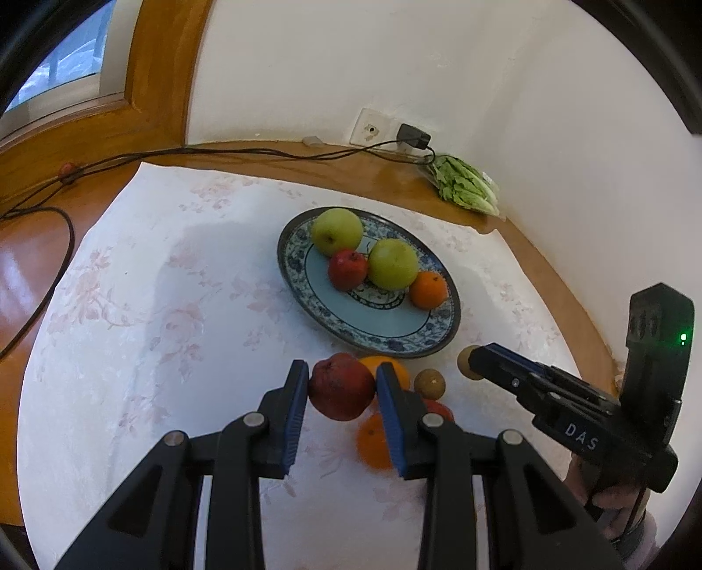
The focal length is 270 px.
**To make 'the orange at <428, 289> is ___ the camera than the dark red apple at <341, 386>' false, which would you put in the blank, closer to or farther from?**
Closer to

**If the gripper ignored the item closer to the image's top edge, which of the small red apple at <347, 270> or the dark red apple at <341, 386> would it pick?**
The dark red apple

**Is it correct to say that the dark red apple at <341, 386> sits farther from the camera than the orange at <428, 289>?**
No

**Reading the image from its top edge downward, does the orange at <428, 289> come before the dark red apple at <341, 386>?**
Yes

